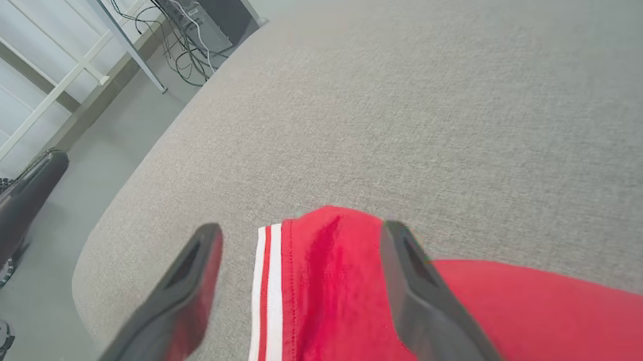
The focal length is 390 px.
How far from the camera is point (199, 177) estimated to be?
14.67 inches

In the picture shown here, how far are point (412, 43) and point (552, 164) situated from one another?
16.4 centimetres

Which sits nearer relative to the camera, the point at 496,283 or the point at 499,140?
the point at 496,283

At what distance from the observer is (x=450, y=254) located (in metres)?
0.18

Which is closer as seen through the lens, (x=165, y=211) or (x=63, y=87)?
(x=165, y=211)

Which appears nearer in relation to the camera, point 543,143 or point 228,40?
point 543,143

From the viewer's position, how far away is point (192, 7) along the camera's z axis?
135.2 cm

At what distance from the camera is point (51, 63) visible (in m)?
1.87

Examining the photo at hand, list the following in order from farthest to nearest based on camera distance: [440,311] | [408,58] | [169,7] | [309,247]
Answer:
[169,7] > [408,58] > [309,247] > [440,311]

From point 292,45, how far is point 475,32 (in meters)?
0.23

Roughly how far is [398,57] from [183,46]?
52.53 inches

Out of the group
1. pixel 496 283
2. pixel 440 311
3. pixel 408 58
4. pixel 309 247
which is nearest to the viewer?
pixel 440 311

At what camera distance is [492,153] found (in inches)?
8.03

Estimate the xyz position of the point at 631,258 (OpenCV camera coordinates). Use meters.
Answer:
(0.111, 0.028, 0.144)

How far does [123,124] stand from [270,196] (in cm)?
177.6

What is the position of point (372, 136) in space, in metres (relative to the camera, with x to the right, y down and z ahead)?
(0.033, -0.029, 0.264)

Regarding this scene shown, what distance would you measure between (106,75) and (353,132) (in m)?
2.17

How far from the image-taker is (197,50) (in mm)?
1443

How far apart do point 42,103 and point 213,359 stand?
7.141 feet

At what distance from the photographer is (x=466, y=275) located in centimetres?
14.8

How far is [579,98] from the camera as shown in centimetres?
19.7

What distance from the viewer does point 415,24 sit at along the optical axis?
0.33 meters

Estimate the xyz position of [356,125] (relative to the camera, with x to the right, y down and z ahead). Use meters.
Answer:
(0.024, -0.039, 0.281)
